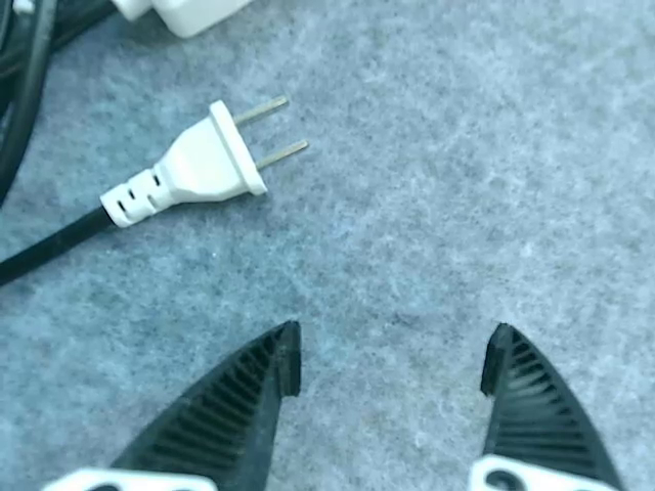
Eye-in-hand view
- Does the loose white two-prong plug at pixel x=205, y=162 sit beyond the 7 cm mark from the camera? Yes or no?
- Yes.
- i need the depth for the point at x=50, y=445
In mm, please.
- 117 mm.
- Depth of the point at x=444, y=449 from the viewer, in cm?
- 12.7 cm.
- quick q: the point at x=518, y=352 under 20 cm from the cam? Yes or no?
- Yes.
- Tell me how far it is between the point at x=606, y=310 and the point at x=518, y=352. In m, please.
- 0.048 m.
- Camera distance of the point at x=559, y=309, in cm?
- 13.2 cm.
